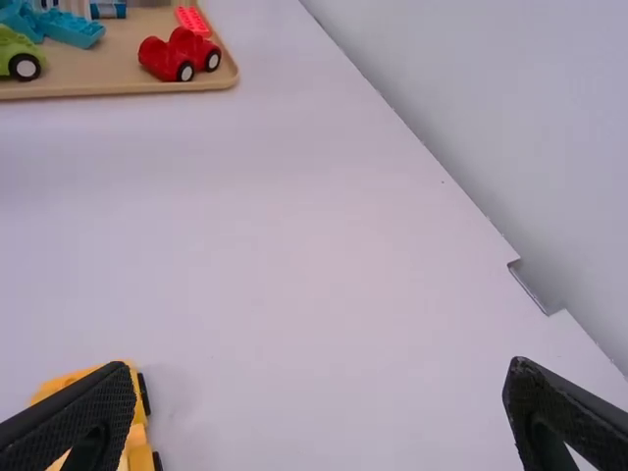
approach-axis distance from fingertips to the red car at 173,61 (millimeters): 410
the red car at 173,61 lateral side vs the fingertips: left
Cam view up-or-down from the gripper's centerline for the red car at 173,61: up
